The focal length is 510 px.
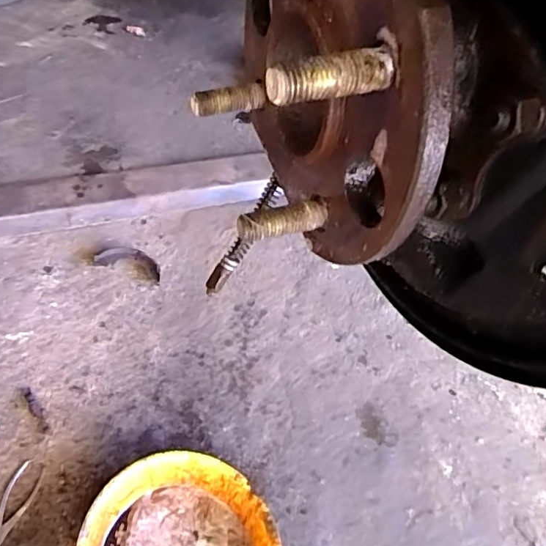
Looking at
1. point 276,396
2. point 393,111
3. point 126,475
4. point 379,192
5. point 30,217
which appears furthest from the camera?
point 30,217

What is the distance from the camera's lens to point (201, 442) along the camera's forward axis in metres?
1.156

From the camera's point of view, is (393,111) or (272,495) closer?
(393,111)

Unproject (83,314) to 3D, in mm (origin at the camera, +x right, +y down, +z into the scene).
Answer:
(-509, 107, 1298)

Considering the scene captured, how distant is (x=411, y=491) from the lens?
119.3 centimetres

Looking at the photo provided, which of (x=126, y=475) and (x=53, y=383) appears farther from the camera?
(x=53, y=383)

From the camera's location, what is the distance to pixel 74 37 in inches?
91.63

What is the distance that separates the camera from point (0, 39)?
219.3 centimetres

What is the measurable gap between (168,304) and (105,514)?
0.579 m

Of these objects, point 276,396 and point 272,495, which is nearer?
point 272,495

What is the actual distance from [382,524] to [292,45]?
1.131 m

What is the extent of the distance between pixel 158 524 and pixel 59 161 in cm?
123.5

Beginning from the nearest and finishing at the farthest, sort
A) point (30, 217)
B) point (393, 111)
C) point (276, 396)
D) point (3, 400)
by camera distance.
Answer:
point (393, 111)
point (3, 400)
point (276, 396)
point (30, 217)

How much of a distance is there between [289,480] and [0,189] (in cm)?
120.3

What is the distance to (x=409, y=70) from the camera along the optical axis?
0.438 feet

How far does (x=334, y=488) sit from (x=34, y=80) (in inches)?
75.99

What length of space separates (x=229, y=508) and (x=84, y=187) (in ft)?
3.407

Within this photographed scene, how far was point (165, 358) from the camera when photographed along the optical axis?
1272 mm

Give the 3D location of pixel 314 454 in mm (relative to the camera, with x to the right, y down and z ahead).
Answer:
(81, 400, 1193)

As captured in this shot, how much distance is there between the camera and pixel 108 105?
6.360ft

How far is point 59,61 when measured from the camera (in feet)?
7.102

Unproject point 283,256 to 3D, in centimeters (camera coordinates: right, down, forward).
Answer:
(2.0, -5.7, 157.1)

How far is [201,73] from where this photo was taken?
224.4 centimetres
